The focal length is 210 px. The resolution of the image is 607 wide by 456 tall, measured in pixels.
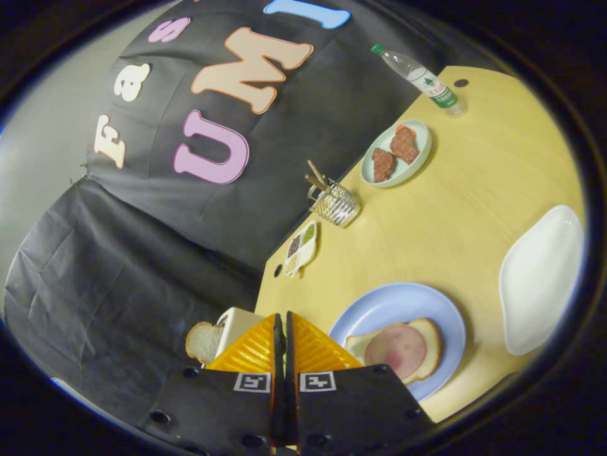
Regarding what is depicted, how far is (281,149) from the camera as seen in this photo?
26.87 inches

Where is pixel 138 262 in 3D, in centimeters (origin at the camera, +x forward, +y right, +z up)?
(67.9, -70.9, -16.5)

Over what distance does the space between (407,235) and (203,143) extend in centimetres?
74.8

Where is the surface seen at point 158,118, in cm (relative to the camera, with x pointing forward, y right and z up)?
(55.9, -56.0, 51.2)

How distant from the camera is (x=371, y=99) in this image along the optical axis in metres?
0.54

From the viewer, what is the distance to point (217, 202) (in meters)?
0.82

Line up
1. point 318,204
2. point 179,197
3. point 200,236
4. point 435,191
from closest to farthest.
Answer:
point 435,191
point 318,204
point 179,197
point 200,236

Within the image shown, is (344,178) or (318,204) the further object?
(344,178)

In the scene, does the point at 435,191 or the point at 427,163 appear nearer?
the point at 435,191

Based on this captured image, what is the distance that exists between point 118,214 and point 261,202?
750 mm

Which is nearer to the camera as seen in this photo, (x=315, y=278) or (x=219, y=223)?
(x=315, y=278)

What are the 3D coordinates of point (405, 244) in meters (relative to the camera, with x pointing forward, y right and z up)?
(0.304, 0.164, -0.029)

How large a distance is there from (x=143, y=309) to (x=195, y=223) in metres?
0.51

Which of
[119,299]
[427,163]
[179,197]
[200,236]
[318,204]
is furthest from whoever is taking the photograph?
[200,236]

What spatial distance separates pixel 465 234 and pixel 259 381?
0.29 meters

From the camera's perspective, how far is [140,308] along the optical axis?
1.886 feet

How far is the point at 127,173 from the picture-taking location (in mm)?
707

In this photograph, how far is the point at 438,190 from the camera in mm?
288

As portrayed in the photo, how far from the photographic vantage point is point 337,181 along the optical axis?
744mm

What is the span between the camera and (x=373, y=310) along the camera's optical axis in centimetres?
26.2

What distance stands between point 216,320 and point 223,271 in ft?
0.89

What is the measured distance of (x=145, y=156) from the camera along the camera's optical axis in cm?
66.6

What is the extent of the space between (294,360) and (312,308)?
36.5 cm
